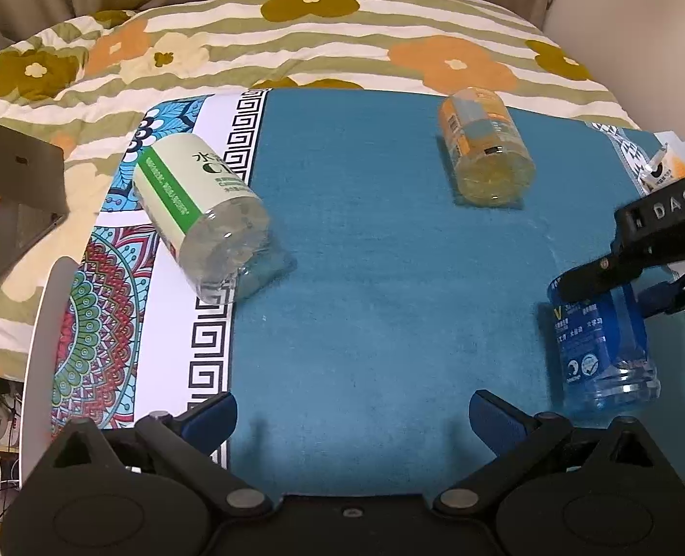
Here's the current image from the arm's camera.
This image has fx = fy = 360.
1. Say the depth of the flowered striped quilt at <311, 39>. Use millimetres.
The depth is 692 millimetres.
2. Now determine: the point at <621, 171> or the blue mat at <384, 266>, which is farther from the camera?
I'd go with the point at <621, 171>.
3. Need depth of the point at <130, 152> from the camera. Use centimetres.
I'd estimate 27.8 centimetres.
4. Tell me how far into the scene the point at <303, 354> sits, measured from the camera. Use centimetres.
Approximately 20.5 centimetres.
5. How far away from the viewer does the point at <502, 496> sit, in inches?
Looks like 2.2 inches.
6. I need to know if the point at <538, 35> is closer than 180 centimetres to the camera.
Yes.
